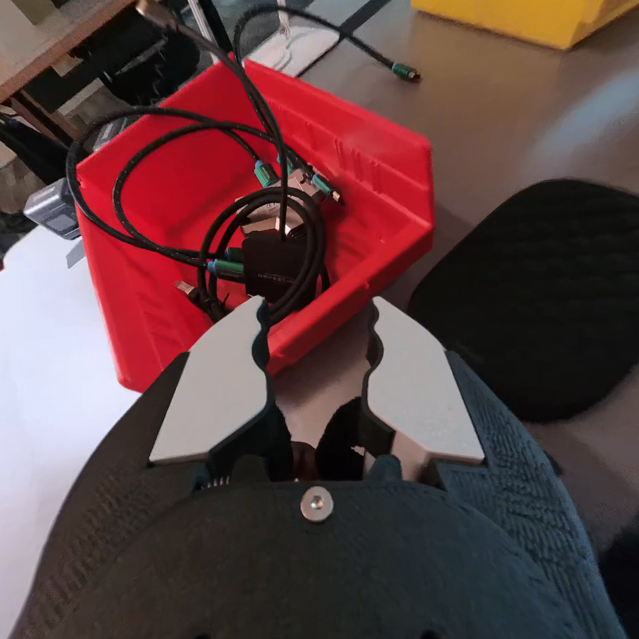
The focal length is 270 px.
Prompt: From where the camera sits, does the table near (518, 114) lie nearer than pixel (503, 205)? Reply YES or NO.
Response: NO

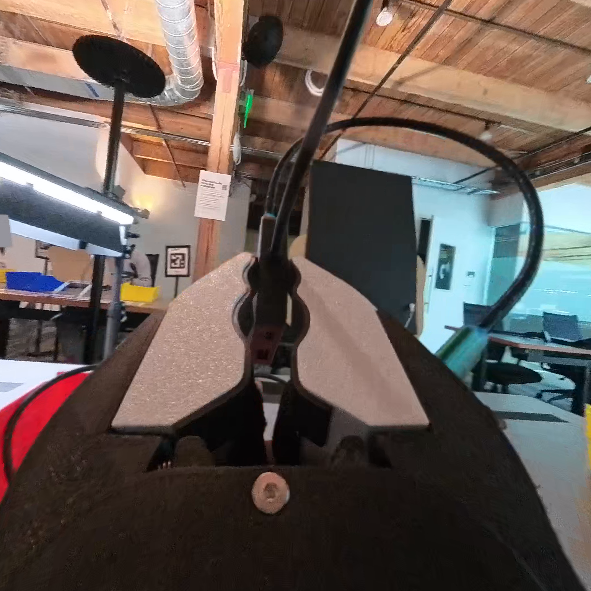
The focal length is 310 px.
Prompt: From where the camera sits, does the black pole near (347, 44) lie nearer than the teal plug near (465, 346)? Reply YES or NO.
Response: YES

